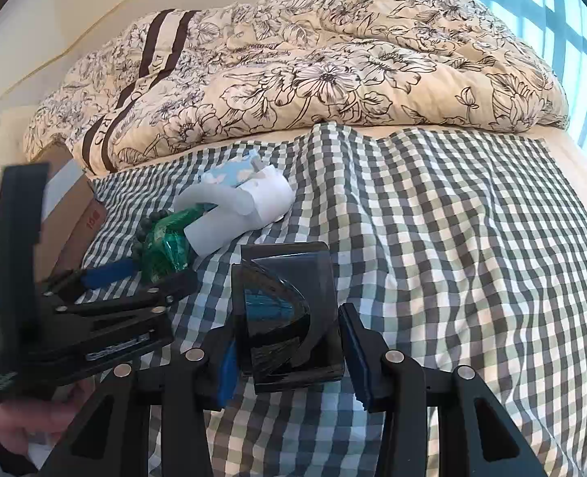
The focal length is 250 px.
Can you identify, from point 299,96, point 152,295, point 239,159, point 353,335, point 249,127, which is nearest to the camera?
point 353,335

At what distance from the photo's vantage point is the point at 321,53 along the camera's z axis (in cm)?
33.2

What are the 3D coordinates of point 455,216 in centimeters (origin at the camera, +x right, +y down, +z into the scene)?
(13.6, -1.9, 17.9)

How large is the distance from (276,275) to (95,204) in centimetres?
34.5

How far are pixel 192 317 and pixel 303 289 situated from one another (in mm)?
117

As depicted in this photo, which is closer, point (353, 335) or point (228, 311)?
point (353, 335)

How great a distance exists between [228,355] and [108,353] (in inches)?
2.60

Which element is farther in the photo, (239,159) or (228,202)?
(239,159)

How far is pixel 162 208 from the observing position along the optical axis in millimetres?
277

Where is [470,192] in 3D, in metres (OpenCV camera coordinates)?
(0.161, -0.042, 0.184)

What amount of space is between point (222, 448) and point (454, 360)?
15.6 cm

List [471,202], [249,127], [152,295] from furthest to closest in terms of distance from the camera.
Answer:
[249,127], [471,202], [152,295]

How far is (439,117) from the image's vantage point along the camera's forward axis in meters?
0.26

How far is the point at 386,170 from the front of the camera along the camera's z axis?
23.6 cm

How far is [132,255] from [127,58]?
0.73m

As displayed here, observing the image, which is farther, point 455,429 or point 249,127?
point 249,127

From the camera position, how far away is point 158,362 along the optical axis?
15.9 centimetres

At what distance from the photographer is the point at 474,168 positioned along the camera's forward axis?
207 mm

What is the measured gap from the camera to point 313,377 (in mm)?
99

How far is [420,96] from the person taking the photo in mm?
252

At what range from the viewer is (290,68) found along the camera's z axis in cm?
30.8

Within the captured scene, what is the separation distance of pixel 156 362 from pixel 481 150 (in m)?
0.39

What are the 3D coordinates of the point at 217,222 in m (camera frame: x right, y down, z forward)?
(-0.065, -0.014, 0.207)
